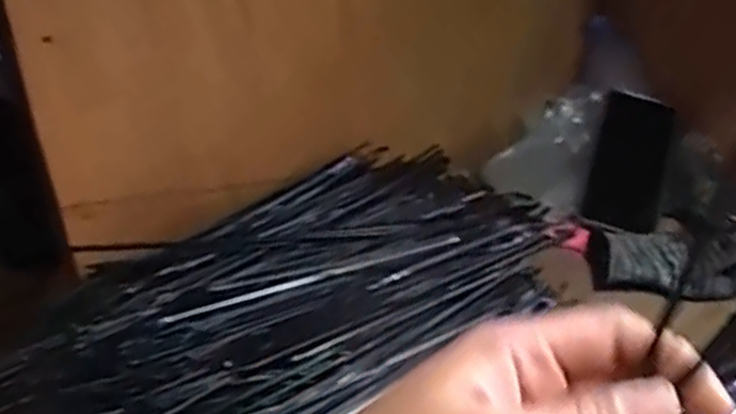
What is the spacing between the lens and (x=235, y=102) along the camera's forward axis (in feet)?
2.314

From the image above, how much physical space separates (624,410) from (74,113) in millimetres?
484

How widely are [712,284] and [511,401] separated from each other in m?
0.481

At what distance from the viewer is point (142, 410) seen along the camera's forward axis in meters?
0.481

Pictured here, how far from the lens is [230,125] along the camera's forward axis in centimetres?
72.6

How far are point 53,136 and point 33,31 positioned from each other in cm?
11.4

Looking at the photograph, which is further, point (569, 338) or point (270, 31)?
point (270, 31)

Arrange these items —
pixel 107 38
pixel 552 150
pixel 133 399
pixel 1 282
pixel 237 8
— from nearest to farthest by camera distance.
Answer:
1. pixel 133 399
2. pixel 107 38
3. pixel 237 8
4. pixel 552 150
5. pixel 1 282

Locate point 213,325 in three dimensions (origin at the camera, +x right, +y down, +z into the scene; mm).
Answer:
(-99, 76, 500)

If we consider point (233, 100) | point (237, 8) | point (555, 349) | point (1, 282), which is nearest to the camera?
point (555, 349)

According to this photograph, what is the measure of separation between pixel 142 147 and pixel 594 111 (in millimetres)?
439

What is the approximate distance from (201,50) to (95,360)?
10.12 inches

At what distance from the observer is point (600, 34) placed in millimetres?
817

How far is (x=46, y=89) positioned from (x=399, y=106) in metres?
0.437

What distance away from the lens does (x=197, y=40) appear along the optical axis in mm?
610

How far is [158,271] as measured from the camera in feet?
1.775

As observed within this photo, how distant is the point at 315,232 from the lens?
0.583m

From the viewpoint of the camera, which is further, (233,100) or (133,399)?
(233,100)

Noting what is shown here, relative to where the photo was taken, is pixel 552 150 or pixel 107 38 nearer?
pixel 107 38

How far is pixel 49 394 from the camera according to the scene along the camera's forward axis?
1.607 feet

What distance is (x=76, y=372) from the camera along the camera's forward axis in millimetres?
502

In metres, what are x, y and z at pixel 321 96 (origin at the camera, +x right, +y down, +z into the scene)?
(-0.047, -0.112, 0.786)

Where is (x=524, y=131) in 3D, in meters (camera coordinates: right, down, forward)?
(0.168, -0.081, 0.831)
